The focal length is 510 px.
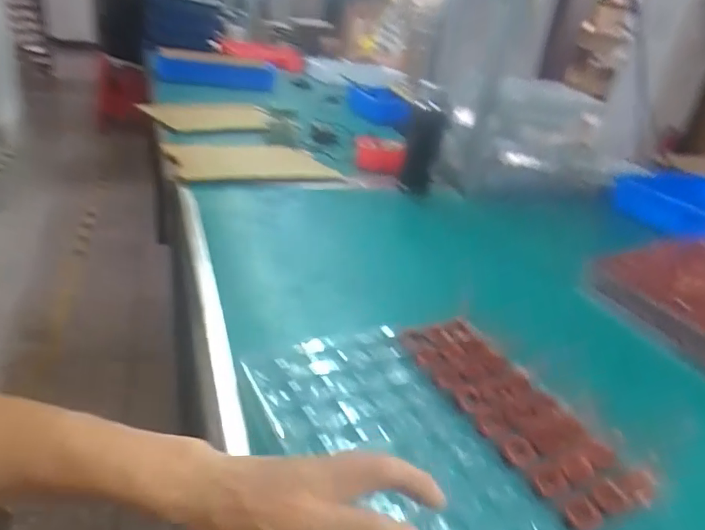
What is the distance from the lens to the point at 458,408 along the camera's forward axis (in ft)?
1.601

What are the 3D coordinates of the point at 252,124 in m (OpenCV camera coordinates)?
(-0.261, -0.367, 1.318)

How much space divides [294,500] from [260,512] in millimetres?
20

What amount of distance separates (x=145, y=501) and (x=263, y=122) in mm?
1118

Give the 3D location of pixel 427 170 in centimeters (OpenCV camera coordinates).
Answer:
(18.2, -22.9, 122.2)

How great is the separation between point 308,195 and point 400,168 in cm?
36.4

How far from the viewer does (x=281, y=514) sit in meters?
0.293

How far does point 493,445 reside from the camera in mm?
454

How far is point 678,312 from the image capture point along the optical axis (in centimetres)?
66.3

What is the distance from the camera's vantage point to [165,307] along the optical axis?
158.5 centimetres

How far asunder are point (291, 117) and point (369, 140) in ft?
0.887

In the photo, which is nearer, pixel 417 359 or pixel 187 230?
pixel 417 359

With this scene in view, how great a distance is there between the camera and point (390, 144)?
126.7 cm

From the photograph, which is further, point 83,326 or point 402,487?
point 83,326

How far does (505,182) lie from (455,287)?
1.084 ft

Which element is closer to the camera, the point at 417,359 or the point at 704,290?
the point at 417,359

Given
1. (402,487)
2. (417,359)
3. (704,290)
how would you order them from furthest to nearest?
(704,290) > (417,359) > (402,487)

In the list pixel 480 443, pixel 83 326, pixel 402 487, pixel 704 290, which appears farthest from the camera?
pixel 83 326

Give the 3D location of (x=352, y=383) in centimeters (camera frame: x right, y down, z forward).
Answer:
(0.0, 11.6, 49.4)

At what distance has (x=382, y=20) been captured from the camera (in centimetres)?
245.9

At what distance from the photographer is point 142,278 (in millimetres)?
1586

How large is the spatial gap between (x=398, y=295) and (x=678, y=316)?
0.535 metres

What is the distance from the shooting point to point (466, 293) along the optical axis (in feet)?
3.500
